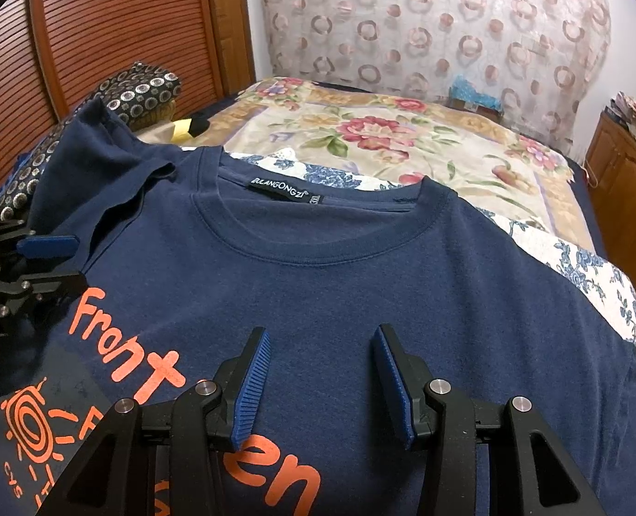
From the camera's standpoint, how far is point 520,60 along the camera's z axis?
1027 millimetres

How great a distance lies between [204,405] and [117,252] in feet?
0.519

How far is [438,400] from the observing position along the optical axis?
67 mm

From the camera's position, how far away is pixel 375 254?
155 millimetres

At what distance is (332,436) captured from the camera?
0.097 metres

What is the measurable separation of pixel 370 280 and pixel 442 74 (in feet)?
6.028

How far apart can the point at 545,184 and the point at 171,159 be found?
1.003 metres

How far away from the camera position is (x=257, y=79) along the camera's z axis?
1930 millimetres

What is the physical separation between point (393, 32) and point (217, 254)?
1.871 meters

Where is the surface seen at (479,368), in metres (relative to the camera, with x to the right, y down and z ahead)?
(0.073, 0.050, 0.106)

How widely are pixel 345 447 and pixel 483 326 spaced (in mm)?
84

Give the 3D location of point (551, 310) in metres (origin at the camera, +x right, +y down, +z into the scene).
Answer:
(0.130, 0.029, 0.117)

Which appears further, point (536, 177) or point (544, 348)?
point (536, 177)

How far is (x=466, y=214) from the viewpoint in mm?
161

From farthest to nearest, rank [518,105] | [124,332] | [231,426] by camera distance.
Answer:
[518,105] > [124,332] > [231,426]

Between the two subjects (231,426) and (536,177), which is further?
(536,177)

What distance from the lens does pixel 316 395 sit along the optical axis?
0.356 feet

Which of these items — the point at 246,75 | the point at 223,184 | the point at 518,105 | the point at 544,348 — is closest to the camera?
the point at 544,348

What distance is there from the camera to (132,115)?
0.766 ft

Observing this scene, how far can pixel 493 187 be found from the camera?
0.656 meters

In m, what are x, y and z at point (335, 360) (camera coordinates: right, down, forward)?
(0.008, 0.045, 0.118)

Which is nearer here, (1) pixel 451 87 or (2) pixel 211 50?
(2) pixel 211 50

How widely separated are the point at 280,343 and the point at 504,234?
0.148 m
